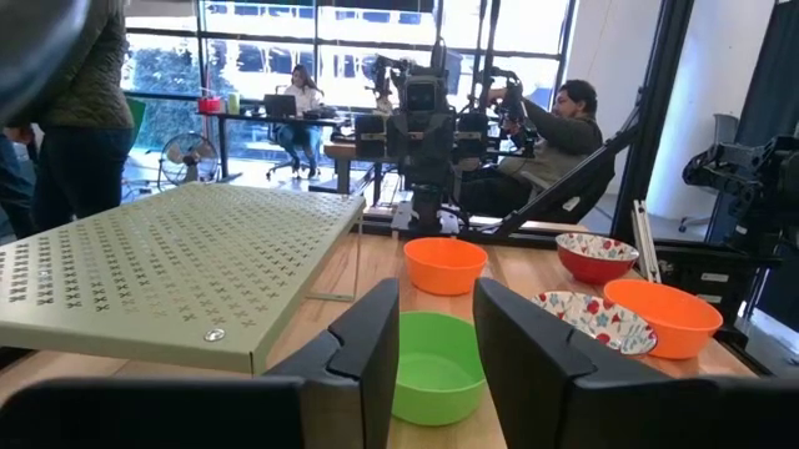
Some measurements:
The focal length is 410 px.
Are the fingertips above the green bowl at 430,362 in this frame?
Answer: yep
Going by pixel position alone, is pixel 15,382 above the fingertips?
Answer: nope
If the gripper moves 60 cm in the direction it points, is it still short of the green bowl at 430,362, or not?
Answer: nope
